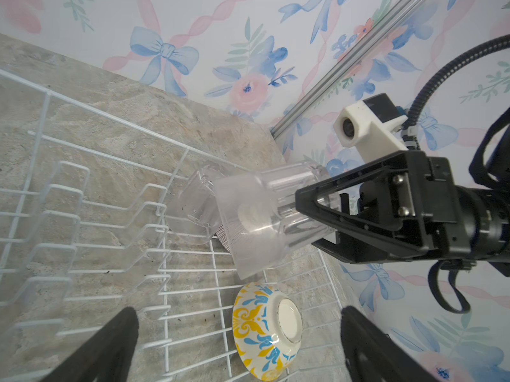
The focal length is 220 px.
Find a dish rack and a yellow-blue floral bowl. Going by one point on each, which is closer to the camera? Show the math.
Dish rack: at (59, 247), depth ≈ 23.5 cm
Yellow-blue floral bowl: at (267, 321), depth ≈ 28.6 cm
Comparison: 23.5 < 28.6
Answer: dish rack
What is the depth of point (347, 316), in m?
0.09
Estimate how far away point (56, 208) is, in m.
0.25
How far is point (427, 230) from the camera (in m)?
0.14
